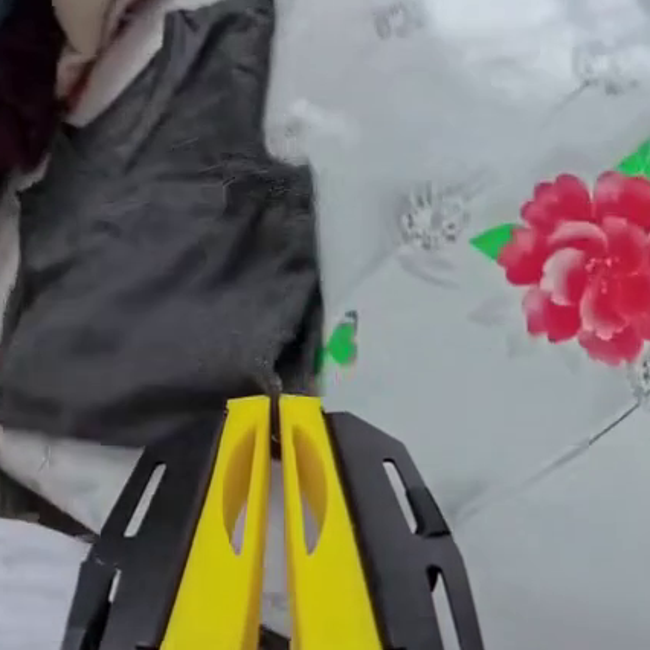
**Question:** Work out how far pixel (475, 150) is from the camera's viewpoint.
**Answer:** 23.1 cm

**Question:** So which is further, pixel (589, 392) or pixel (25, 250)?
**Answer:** pixel (25, 250)

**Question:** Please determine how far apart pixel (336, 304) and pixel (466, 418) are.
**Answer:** 10.2 cm

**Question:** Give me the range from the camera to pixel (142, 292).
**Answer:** 35.5 cm

